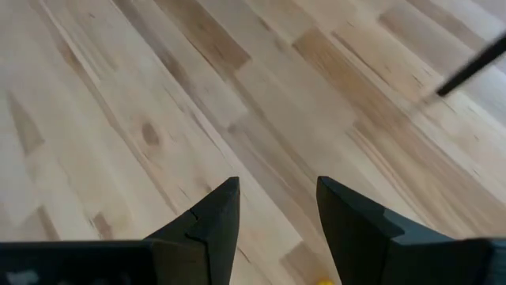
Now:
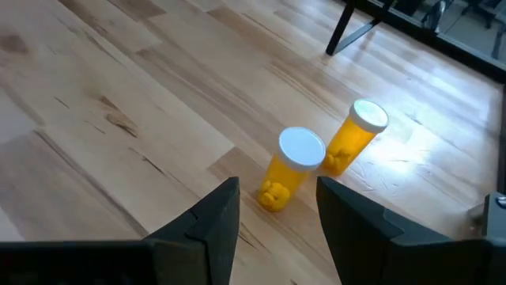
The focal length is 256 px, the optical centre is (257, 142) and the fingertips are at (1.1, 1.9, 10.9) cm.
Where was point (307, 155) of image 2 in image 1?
out of view
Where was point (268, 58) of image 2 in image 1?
[353, 116]
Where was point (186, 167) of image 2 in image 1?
[265, 257]
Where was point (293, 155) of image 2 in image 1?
out of view
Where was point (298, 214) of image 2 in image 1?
out of view
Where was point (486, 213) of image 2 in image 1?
out of view
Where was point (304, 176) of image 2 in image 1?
out of view
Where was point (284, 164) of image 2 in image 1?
out of view
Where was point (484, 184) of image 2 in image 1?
out of view
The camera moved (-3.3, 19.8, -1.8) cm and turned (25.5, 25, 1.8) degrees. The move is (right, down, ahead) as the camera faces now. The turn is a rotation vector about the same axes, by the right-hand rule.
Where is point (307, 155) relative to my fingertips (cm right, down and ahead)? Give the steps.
In image 1: out of view, so can't triangulate
Estimated depth ~ 13.3 cm
Right of the camera = (x - centre x) * depth / focal length = (307 - 257) * 13.3 / 256 = 2.6 cm
Down from the camera = (y - centre y) * depth / focal length = (155 - 142) * 13.3 / 256 = 0.7 cm
From the fingertips = (right, down, depth) - fingertips = (2.6, 0.7, 13.3) - (1.1, 1.9, 10.9) = (1.5, -1.2, 2.4) cm
Between the fingers? no
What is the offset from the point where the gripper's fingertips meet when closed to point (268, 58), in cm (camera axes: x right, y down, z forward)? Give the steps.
In image 1: (353, 116)
Lens distortion: small
With the camera's turn undone = (353, 116) rotated by (-25.5, -25, -1.8) degrees = (238, 232)
Parallax in y = 232 - 58 = 174 px
Pixels from centre = 232 - 142 = 90 px
Depth = (focal length * move down - pixels from centre * move ahead) / parallax = (256 * 19.8 - 90 * (-1.8)) / 174 = (5068.8 - (-162)) / 174 = 5230.8 / 174 = 30.1 cm
Right of the camera = (x - centre x) * depth / focal length = (268 - 257) * 30.1 / 256 = 1.3 cm
Down from the camera = (y - centre y) * depth / focal length = (58 - 142) * 30.1 / 256 = -9.9 cm
From the fingertips = (right, down, depth) - fingertips = (1.3, -9.9, 30.1) - (1.1, 1.9, 10.9) = (0.2, -11.8, 19.2) cm
Between the fingers? no
